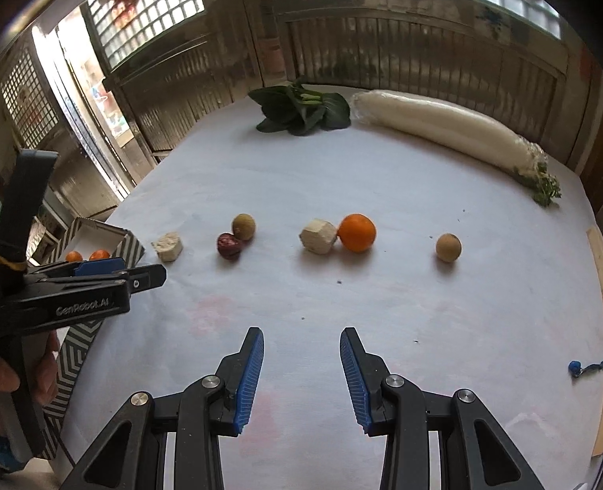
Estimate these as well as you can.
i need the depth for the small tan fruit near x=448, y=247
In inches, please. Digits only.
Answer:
6.9
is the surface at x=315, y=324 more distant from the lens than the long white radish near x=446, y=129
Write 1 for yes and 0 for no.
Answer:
0
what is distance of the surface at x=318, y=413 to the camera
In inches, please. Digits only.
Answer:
5.2
